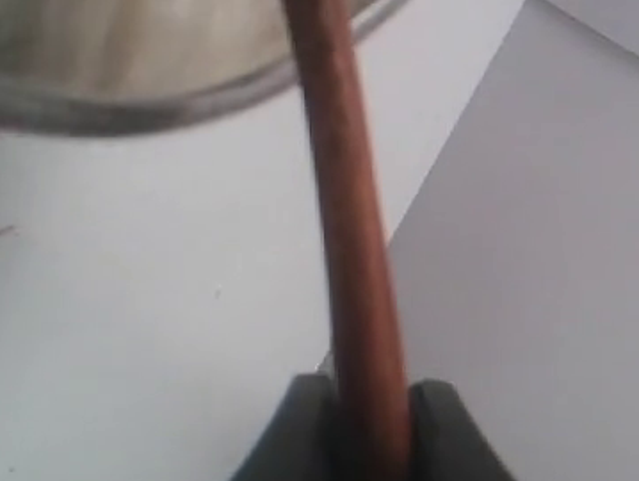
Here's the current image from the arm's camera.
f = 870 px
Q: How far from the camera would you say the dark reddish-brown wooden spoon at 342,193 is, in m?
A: 0.099 m
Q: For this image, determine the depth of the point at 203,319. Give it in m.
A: 0.294 m
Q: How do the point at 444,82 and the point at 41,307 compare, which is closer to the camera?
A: The point at 41,307
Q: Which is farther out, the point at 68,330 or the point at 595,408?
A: The point at 595,408
